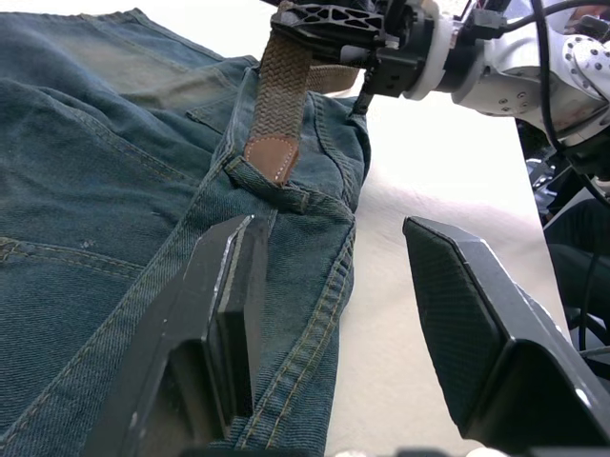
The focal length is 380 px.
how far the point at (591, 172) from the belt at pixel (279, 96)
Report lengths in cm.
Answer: Roughly 26 cm in a straight line.
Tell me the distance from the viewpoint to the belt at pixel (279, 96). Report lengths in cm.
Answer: Maybe 26 cm.
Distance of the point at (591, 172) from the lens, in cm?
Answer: The point at (591, 172) sits about 30 cm away.
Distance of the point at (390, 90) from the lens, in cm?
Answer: The camera is 28 cm from the point at (390, 90).
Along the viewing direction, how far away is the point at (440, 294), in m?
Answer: Depth: 0.08 m.
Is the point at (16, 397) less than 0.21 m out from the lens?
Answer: yes
